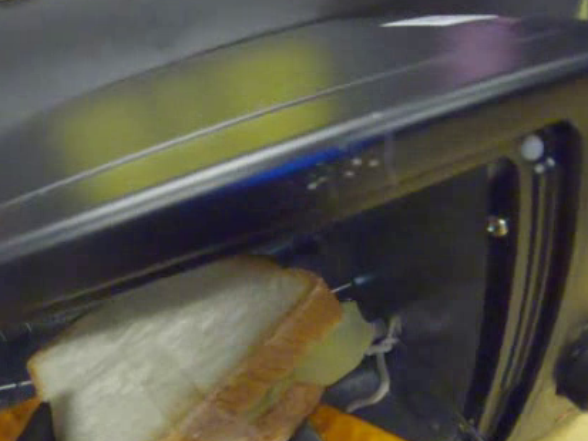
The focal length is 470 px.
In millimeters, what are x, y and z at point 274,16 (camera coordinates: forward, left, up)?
(493, 9, 268)

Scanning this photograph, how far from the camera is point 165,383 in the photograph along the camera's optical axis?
0.432 ft

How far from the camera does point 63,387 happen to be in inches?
5.28

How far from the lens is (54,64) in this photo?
431 millimetres

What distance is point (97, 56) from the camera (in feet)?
1.455

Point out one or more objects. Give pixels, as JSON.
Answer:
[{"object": "open toaster oven", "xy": [242, 178]}, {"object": "sandwich", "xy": [185, 384]}]

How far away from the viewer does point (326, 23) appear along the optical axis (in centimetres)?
51.5

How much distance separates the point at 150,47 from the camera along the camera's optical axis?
0.460 metres

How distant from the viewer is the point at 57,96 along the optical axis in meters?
0.439

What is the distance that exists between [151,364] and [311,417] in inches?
2.15

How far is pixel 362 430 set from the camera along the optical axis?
0.411ft

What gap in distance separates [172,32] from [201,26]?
33 millimetres

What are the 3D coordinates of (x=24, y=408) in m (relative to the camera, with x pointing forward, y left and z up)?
(0.122, 0.084, -0.072)
